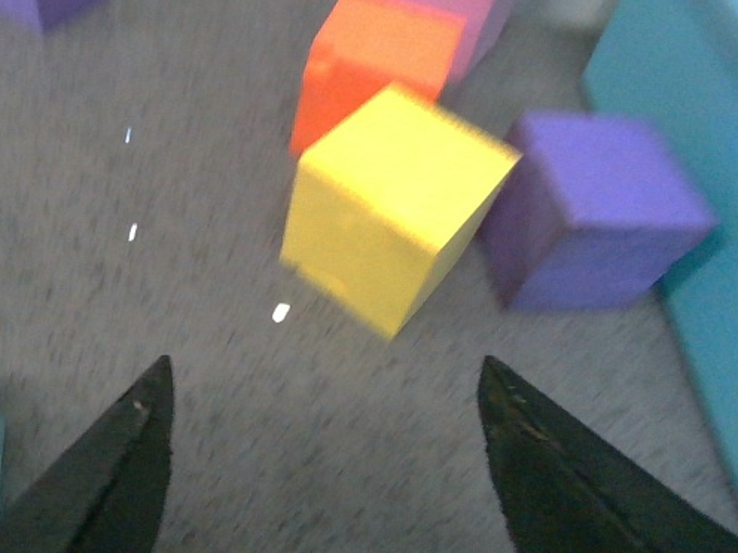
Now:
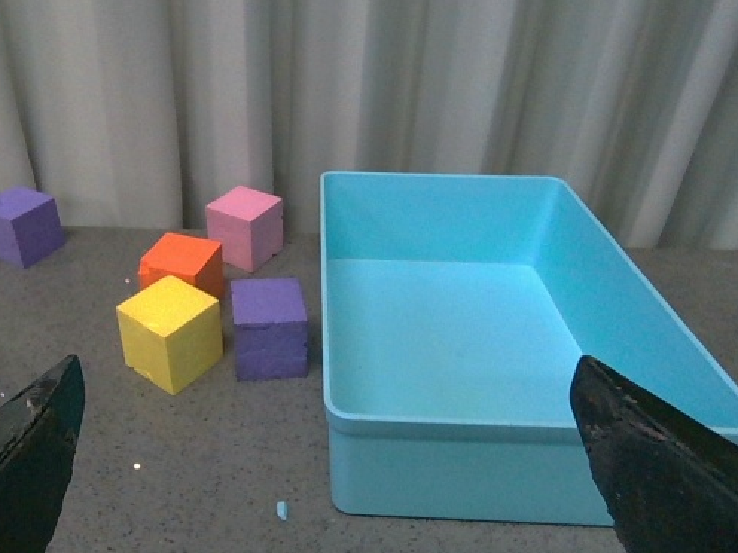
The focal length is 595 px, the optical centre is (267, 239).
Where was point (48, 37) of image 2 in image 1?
out of view
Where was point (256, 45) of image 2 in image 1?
out of view
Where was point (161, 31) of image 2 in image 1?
out of view
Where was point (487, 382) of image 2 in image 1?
out of view
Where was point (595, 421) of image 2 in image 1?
on the gripper
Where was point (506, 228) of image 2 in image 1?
out of view
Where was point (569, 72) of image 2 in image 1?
out of view
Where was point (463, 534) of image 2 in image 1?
out of view
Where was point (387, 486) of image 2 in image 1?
out of view
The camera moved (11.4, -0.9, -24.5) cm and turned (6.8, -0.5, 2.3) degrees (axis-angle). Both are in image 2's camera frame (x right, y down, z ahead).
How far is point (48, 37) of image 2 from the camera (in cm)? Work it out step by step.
Match in image 1: out of view, so can't triangulate
Depth ≈ 62.8 cm
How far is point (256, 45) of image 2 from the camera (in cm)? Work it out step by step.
Match in image 1: out of view, so can't triangulate
Depth ≈ 60.9 cm
